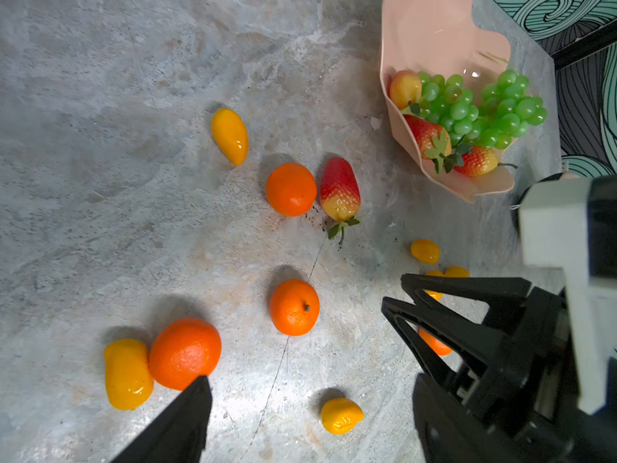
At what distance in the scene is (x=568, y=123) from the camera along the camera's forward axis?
606mm

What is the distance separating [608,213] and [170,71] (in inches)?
10.28

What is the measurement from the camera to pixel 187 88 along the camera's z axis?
20.6 centimetres

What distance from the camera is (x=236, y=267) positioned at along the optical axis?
0.21m

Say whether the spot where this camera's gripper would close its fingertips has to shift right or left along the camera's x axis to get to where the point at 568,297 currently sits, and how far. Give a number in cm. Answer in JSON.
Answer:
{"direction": "right", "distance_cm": 10.6}

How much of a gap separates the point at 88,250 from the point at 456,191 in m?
0.30

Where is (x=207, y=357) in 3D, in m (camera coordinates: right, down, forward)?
(-0.065, 0.076, 0.167)

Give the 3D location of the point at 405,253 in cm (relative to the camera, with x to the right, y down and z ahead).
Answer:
(11.5, 2.5, 30.3)

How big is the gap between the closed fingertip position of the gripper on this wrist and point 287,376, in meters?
0.14

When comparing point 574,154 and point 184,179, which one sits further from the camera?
point 574,154

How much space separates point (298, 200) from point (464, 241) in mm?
277

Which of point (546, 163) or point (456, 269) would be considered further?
point (546, 163)

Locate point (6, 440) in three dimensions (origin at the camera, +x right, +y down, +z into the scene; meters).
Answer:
(-0.167, 0.108, 0.143)

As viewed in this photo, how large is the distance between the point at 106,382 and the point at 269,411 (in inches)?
4.66

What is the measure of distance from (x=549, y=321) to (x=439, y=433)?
12.4 centimetres

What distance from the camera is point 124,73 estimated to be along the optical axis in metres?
0.19

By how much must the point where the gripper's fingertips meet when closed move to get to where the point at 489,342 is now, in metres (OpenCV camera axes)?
(0.100, 0.006, 0.048)

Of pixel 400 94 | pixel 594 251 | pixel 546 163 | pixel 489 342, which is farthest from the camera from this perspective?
pixel 546 163

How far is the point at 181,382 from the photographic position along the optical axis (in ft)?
0.53

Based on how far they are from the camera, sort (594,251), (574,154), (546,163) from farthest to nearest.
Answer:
(574,154) > (546,163) > (594,251)

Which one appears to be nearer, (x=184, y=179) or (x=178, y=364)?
(x=178, y=364)

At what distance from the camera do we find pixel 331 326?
24.6 centimetres

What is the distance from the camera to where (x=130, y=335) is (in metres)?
0.17

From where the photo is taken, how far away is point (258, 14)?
0.792 ft

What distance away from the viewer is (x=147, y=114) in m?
0.19

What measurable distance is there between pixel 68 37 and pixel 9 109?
0.06 m

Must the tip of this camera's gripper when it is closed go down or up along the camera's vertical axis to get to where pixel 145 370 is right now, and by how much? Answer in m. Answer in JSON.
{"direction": "down", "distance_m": 0.027}
